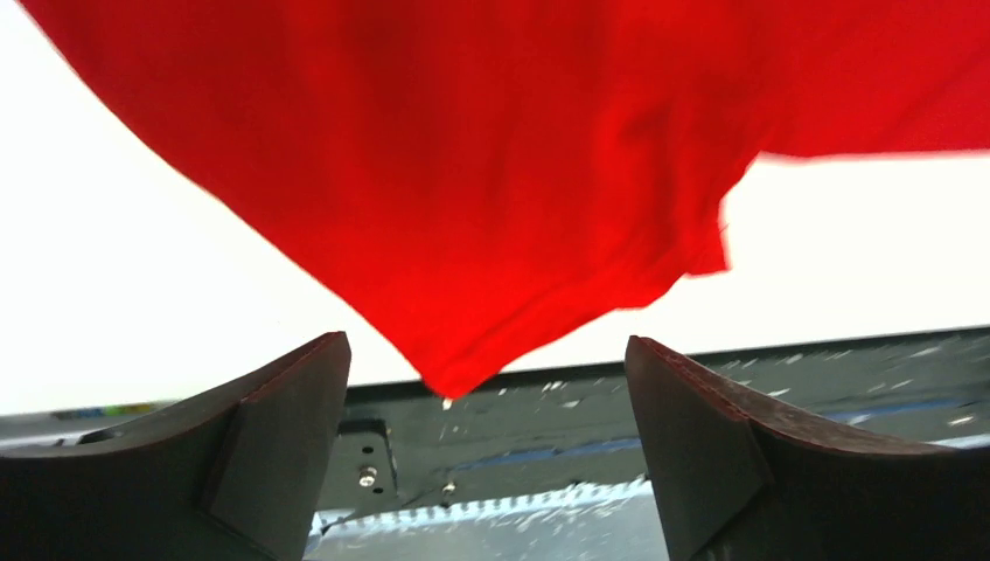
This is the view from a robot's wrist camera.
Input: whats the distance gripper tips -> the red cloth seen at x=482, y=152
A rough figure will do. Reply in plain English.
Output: About 7 centimeters straight-line.
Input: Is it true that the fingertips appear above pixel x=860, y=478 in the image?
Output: Yes.
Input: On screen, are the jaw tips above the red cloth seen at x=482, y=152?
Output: No.
